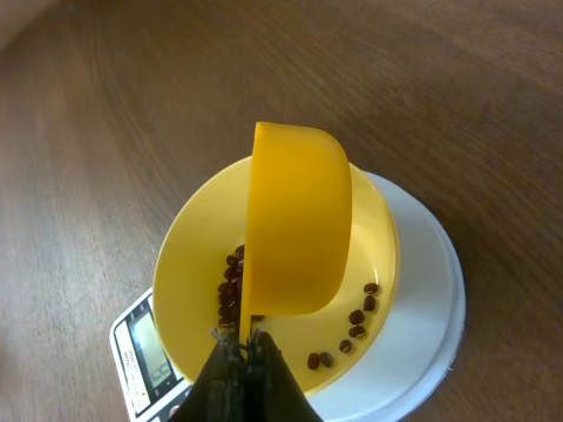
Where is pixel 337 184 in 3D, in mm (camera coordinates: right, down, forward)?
(16, -8, 112)

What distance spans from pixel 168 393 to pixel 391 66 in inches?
11.30

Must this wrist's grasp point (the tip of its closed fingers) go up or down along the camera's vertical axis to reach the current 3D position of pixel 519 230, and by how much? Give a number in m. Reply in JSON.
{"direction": "up", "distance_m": 0.024}

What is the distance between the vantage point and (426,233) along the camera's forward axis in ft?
0.646

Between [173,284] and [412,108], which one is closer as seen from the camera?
[173,284]

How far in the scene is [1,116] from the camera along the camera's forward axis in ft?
1.871

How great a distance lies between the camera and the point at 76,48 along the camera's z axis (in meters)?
0.573

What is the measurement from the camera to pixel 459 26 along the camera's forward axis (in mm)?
301

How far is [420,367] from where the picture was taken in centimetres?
17.2

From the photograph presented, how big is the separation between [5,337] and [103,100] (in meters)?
0.291

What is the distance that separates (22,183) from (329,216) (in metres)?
0.479

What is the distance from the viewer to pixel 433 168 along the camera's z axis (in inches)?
10.02

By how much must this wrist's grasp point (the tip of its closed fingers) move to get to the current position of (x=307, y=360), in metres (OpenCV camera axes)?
(0.020, 0.037, 0.089)

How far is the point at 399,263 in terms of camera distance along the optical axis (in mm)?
146

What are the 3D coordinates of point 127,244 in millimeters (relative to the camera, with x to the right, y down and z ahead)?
(-138, 30, 329)

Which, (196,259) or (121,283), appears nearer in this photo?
(196,259)

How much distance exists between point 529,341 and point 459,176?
0.100m

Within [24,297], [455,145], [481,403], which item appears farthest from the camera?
[24,297]

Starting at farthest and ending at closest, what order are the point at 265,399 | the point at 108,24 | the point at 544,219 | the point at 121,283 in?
the point at 108,24 → the point at 121,283 → the point at 544,219 → the point at 265,399

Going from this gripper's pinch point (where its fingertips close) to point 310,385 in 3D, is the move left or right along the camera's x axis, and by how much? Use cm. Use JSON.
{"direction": "right", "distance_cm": 1.9}

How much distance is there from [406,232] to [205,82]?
0.283m

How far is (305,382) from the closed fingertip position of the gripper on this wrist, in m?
0.080

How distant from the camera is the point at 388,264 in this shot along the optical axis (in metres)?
0.159

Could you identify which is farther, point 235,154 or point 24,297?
point 24,297

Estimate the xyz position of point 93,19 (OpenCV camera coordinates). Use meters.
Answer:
(-0.310, -0.316, 0.599)

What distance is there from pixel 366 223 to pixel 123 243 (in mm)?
235

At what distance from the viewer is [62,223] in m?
0.379
